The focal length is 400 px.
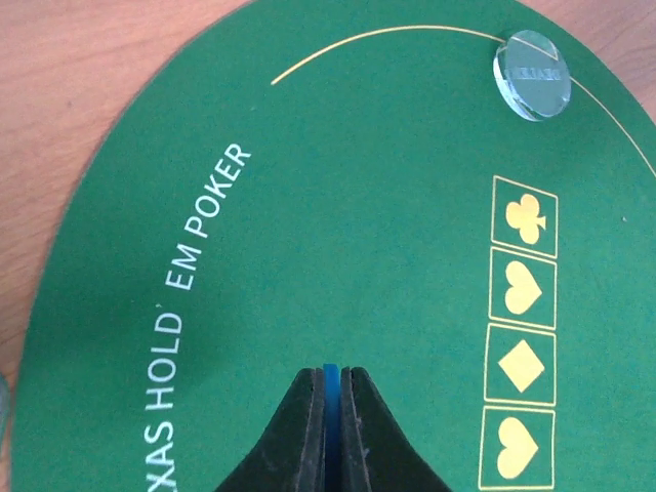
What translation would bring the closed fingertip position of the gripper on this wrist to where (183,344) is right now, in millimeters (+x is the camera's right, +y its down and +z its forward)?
(-60, 6, 71)

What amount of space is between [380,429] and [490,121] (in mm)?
237

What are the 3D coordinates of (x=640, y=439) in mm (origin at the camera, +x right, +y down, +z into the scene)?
(208, 127, 262)

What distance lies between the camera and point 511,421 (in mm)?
225

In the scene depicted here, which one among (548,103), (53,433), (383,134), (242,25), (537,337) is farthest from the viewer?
(548,103)

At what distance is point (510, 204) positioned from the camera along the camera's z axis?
0.25m

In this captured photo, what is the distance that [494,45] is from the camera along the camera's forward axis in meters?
0.26

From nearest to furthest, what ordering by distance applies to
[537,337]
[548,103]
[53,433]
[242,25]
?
[53,433], [242,25], [537,337], [548,103]

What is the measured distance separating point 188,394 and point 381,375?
91mm

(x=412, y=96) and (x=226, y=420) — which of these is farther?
(x=412, y=96)

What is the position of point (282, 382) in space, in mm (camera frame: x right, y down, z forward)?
(-19, 61, 179)

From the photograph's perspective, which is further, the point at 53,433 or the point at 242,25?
the point at 242,25

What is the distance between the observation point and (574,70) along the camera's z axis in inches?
11.50

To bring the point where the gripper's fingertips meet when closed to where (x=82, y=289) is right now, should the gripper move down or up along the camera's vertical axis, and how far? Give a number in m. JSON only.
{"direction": "up", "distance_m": 0.018}

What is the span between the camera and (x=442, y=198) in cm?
22.8

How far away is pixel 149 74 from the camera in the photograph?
178mm

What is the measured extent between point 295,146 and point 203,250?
68mm

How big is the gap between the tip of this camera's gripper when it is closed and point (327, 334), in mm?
95

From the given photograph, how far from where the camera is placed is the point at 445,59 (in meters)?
0.24

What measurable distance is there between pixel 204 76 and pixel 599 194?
0.27 meters

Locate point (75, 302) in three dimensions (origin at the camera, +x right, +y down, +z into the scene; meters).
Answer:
(-0.096, 0.021, 0.153)

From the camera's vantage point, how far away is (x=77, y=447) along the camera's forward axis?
0.481 ft

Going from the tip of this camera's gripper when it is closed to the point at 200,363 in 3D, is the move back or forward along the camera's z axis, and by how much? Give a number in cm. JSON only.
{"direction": "forward", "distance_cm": 7.2}

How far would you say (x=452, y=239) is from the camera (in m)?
0.23

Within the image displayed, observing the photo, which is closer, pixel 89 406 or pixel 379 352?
pixel 89 406

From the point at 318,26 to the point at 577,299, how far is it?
232 mm

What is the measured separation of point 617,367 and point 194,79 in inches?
12.24
